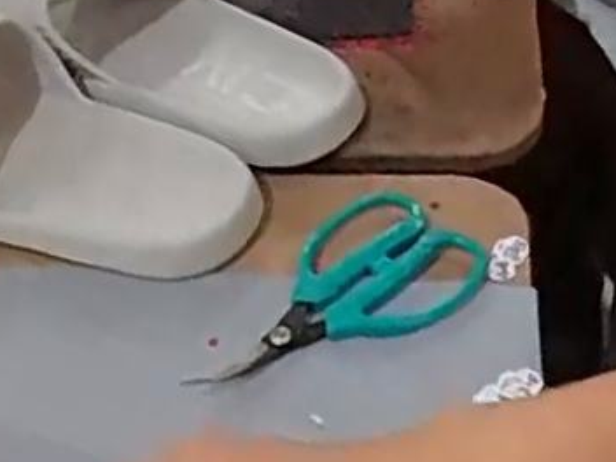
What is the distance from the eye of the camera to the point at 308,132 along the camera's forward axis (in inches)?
23.16

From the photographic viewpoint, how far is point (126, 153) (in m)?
0.59

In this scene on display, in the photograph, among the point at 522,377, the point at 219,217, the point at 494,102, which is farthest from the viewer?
the point at 494,102

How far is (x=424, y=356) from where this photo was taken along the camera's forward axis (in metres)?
0.49

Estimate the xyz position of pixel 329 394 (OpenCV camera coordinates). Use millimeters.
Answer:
(10, 71, 478)

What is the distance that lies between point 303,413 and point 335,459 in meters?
0.16

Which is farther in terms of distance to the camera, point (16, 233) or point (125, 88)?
point (125, 88)

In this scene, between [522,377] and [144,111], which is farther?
[144,111]

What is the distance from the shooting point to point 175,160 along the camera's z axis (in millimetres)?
577

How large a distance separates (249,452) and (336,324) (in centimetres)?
19.1

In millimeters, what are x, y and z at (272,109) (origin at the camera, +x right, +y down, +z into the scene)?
(-20, -67, 600)

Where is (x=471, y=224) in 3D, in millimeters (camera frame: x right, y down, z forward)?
(83, -3, 557)

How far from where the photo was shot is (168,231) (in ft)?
1.81

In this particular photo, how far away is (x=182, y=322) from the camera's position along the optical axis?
0.52 m

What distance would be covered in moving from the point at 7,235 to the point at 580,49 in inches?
20.50

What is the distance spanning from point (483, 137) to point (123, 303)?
8.37 inches

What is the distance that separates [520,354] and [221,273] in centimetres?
15.1

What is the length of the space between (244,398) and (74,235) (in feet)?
0.46

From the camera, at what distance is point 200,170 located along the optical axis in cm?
56.9

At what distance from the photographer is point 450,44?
660 millimetres

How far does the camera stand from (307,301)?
51.7cm

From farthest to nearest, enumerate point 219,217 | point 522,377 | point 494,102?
point 494,102 > point 219,217 > point 522,377

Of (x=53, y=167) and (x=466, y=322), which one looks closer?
(x=466, y=322)
